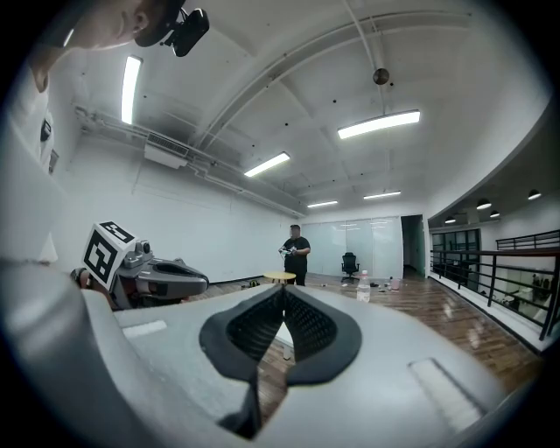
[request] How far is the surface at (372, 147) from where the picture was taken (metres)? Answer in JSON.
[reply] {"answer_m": 2.81}
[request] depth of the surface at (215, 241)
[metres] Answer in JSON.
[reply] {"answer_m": 3.44}
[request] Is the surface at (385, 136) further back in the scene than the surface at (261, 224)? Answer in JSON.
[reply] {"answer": false}
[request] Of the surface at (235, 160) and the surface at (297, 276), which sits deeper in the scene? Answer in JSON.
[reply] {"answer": "surface at (235, 160)"}
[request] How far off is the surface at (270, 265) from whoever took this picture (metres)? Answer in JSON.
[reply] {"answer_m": 4.93}
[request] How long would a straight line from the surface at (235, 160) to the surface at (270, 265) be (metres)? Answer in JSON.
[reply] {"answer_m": 3.87}
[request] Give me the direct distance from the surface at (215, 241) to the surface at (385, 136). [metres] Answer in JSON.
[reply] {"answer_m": 5.12}
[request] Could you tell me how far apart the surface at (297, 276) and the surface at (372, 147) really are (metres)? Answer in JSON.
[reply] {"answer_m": 3.63}
